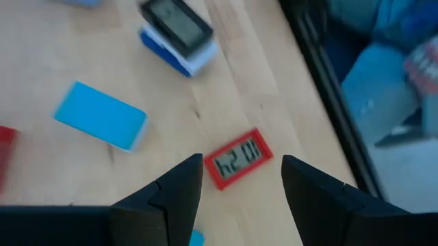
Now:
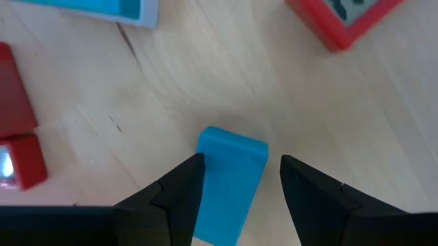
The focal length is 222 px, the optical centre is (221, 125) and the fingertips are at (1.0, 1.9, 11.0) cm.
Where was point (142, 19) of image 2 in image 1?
[129, 150]
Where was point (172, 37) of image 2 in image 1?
[139, 160]
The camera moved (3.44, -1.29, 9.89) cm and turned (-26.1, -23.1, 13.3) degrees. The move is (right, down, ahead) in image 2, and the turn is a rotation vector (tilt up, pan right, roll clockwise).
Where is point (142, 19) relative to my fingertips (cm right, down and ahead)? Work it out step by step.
Match in image 1: (129, 150)
Lens distortion: small
With the camera's turn undone = (129, 150) rotated by (26.1, 23.1, -13.3) degrees = (218, 57)
Parallax in x = 218 - 142 = 76 px
Pixels from centre = 218 - 221 = -3 px
Depth = (focal length * move right - pixels from centre * move ahead) / parallax = (222 * 3.44 - (-3) * 9.89) / 76 = (763.68 - (-29.67)) / 76 = 793.35 / 76 = 10.4 cm
Right of the camera = (x - centre x) * depth / focal length = (142 - 221) * 10.4 / 222 = -3.7 cm
Down from the camera = (y - centre y) * depth / focal length = (19 - 125) * 10.4 / 222 = -5.0 cm
From the fingertips = (right, down, depth) - fingertips = (-3.7, -5.0, 10.4) - (1.0, 1.9, 11.0) = (-4.7, -6.9, -0.6) cm
Would closing now pinch that exact spot? no
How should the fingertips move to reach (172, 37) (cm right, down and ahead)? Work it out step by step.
Match in image 1: (139, 160)
Lens distortion: small
With the camera's turn undone = (139, 160) rotated by (26.1, 23.1, -13.3) degrees = (230, 64)
Parallax in x = 230 - 172 = 58 px
Pixels from centre = 230 - 221 = 9 px
Depth = (focal length * move right - pixels from centre * move ahead) / parallax = (222 * 3.44 - 9 * 9.89) / 58 = (763.68 - 89.01) / 58 = 674.67 / 58 = 11.6 cm
Right of the camera = (x - centre x) * depth / focal length = (172 - 221) * 11.6 / 222 = -2.6 cm
Down from the camera = (y - centre y) * depth / focal length = (37 - 125) * 11.6 / 222 = -4.6 cm
From the fingertips = (right, down, depth) - fingertips = (-2.6, -4.6, 11.6) - (1.0, 1.9, 11.0) = (-3.6, -6.5, 0.6) cm
Would closing now pinch that exact spot? no
